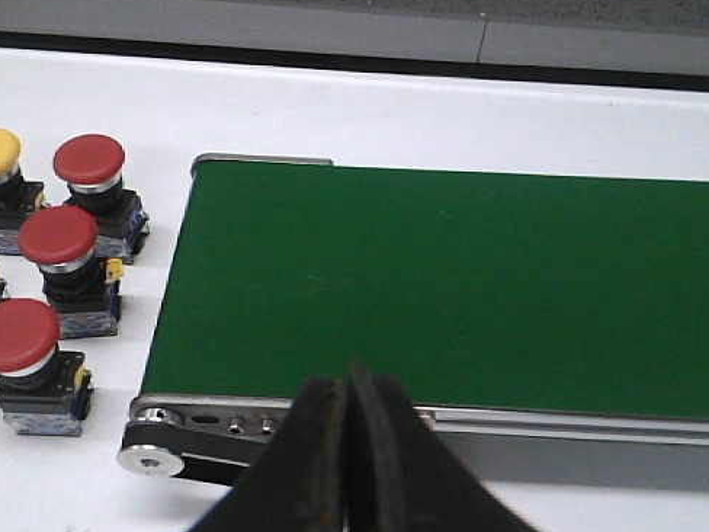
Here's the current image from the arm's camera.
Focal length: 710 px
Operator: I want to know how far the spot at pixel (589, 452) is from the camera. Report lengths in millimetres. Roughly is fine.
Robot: Approximately 372 mm
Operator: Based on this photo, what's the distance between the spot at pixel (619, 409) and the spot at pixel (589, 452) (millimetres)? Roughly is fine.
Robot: Approximately 69 mm
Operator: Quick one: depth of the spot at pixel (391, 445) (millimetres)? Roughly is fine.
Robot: Approximately 92 mm
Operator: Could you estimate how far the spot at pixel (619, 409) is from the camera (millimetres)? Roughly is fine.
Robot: Approximately 312 mm
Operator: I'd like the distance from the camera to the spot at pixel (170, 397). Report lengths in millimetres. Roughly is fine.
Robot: Approximately 304 mm
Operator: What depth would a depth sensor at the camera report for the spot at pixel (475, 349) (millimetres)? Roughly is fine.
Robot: Approximately 328 mm
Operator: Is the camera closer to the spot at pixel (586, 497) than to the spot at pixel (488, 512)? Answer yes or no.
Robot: No
